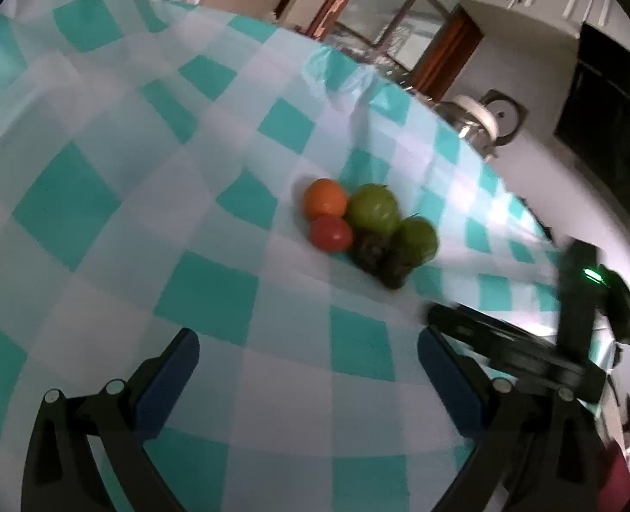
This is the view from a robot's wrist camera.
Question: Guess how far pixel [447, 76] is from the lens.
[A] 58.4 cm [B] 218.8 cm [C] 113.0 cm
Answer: C

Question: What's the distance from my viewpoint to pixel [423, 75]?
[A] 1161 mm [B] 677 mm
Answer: A

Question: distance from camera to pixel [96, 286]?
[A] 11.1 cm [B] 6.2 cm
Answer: A

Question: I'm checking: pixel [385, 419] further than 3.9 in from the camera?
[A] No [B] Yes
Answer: B

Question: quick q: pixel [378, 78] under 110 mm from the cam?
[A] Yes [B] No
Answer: B

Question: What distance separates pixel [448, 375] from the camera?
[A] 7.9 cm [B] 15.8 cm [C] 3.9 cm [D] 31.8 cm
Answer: A

